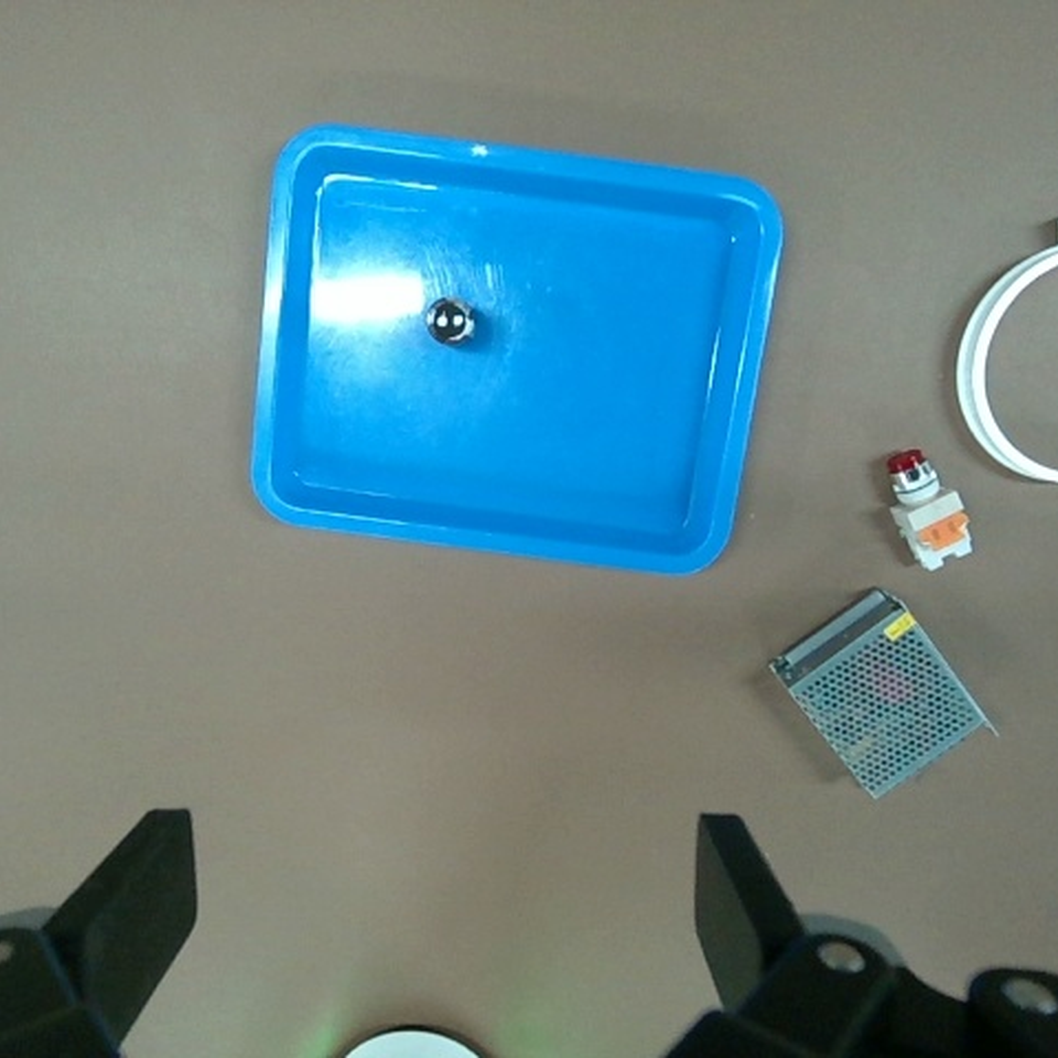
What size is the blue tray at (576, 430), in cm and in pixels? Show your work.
Physical size ≈ 33.1 cm
Opposite edges: (265, 318), (757, 382)
Size in the image = √((757 - 265)² + (382 - 318)²) = 496 px
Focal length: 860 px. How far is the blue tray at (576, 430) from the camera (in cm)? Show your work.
Depth = focal length × physical size / size in the image = 860 × 33.1 / 496 = 57.4 cm
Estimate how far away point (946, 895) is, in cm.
67.2
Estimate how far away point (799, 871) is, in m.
0.670
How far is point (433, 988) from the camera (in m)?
0.697
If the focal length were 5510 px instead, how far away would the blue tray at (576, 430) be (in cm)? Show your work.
Depth = focal length × physical size / size in the image = 5510 × 33.1 / 496 = 367.7 cm
